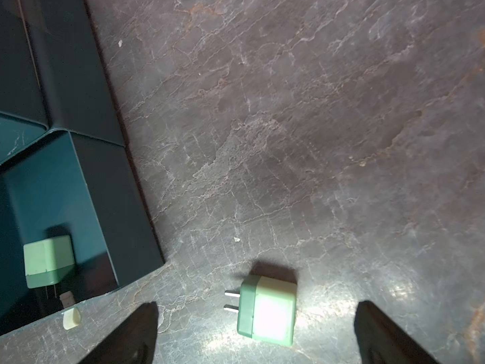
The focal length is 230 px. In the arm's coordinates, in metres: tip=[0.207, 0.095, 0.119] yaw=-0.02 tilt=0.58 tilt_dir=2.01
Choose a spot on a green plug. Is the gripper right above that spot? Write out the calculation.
Green plug: pixel (267, 295)
Spot straight below the gripper: (289, 255)
Gap right in the image ≈ -0.013 m
Gap up in the image ≈ -0.025 m
Image right, in the arm's axes = (cos(yaw), sin(yaw)) = (cos(-0.02), sin(-0.02)) = (1.000, -0.020)
Image up, in the arm's axes = (-sin(yaw), cos(yaw)) = (0.020, 1.000)
Move = gap right * image right + gap up * image up = -0.013 * (1.000, -0.020) + (-0.025) * (0.020, 1.000) = (-0.013, -0.025) m
Target = tip + move = (0.207, 0.095) + (-0.013, -0.025) = (0.194, 0.070) m
Length of the move = sqrt((-0.013)^2 + (-0.025)^2) = 0.028 m
Lined up (within 0.02 m)? 0.028 >= 0.02, so no
